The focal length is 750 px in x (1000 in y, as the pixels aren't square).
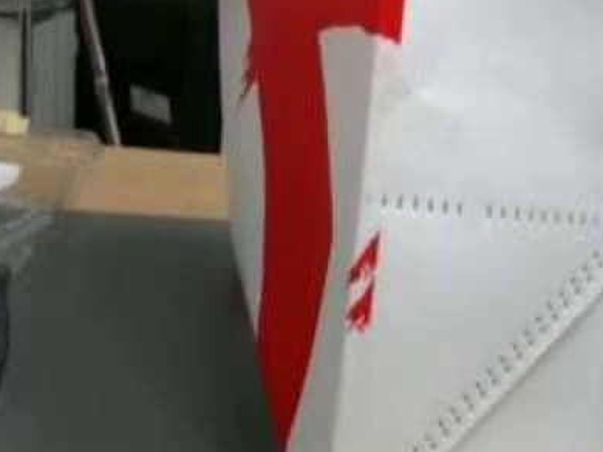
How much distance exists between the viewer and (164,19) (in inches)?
99.15

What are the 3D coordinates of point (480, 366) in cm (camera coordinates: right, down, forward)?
(5.3, 3.2, 22.5)

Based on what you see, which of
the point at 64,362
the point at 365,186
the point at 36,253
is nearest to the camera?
the point at 365,186

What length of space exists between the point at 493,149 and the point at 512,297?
0.03 metres

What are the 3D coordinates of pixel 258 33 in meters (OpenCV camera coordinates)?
(-0.017, -0.054, 0.281)

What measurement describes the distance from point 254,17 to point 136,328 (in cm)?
16.6

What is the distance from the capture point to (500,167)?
0.22 metres

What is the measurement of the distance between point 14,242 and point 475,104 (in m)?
0.30

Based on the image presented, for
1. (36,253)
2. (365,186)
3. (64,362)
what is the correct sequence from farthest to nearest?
1. (36,253)
2. (64,362)
3. (365,186)

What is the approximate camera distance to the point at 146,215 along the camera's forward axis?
0.58 meters

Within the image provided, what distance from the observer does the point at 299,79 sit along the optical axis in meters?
0.25

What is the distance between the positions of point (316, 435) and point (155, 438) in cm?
9.7

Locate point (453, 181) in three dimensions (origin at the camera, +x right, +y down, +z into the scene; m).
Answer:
(0.042, -0.009, 0.214)

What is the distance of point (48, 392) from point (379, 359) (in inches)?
6.99

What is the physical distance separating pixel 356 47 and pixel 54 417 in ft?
0.61

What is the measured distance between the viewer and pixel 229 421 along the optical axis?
0.32 m

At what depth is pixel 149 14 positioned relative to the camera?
2.55m

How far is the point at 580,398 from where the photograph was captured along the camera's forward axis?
234mm

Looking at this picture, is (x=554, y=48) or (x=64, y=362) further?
(x=64, y=362)

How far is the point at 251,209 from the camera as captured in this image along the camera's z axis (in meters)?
0.30

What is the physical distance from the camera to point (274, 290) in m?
0.27
